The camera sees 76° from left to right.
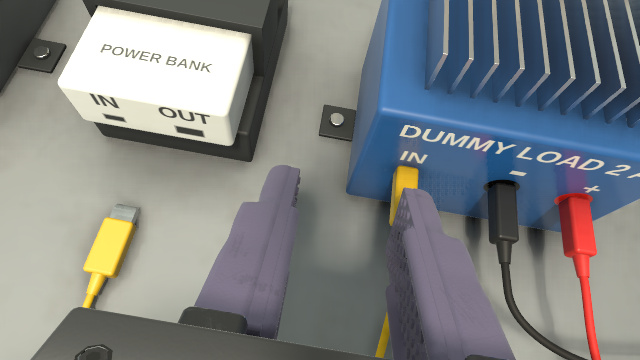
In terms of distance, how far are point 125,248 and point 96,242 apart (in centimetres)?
1.4

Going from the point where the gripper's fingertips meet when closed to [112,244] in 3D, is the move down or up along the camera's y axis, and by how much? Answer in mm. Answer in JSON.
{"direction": "down", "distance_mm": 23}

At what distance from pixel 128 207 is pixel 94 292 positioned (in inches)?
1.84

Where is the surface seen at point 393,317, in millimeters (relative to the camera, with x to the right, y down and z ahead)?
(21, 40, 120)

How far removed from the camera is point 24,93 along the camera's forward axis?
258mm

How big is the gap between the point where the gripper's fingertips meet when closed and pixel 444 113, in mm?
61

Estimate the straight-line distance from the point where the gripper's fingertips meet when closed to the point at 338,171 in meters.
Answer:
0.10

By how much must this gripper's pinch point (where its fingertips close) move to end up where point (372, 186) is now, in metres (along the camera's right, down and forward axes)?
(0.021, -0.007, 0.080)

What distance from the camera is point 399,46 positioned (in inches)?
7.29

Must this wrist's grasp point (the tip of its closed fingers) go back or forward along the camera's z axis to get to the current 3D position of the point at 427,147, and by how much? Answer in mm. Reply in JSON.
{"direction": "forward", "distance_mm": 36}

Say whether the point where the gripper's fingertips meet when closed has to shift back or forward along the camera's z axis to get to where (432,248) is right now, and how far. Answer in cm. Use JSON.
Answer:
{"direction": "back", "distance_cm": 3.9}

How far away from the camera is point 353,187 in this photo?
238 mm

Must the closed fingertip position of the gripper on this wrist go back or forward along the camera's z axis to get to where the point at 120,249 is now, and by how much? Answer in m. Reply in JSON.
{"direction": "forward", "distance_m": 0.062}

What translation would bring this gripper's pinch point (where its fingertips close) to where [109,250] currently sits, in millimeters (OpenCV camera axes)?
(-118, 25, 61)

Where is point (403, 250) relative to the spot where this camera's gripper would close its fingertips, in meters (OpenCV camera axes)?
(0.017, 0.011, -0.025)

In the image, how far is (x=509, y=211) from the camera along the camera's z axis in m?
0.20

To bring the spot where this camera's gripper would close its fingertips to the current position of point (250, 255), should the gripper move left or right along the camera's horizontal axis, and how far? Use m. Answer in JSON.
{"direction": "left", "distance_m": 0.025}

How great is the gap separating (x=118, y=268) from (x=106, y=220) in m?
0.03

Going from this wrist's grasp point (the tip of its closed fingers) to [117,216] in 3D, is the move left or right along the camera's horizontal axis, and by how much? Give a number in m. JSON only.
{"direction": "left", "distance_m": 0.119}

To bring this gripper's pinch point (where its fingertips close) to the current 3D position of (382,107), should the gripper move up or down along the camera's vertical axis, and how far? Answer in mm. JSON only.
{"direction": "up", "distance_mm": 41}
